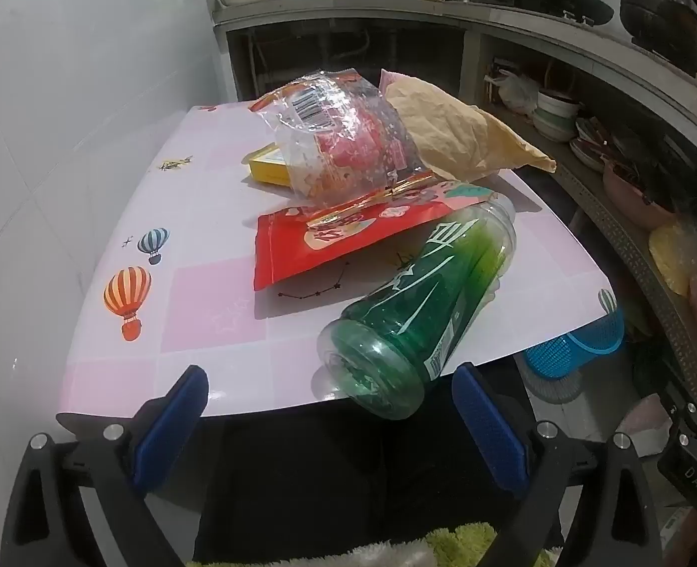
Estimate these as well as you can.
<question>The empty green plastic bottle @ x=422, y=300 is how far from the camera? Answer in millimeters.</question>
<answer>165 mm.</answer>
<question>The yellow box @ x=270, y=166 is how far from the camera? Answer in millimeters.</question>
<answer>333 mm.</answer>
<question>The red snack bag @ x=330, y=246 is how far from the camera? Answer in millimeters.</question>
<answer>230 mm.</answer>
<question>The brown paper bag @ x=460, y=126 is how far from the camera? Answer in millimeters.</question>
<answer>280 mm.</answer>
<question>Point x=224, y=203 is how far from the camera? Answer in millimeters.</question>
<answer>341 mm.</answer>
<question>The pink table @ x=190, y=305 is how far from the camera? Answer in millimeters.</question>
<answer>244 mm.</answer>
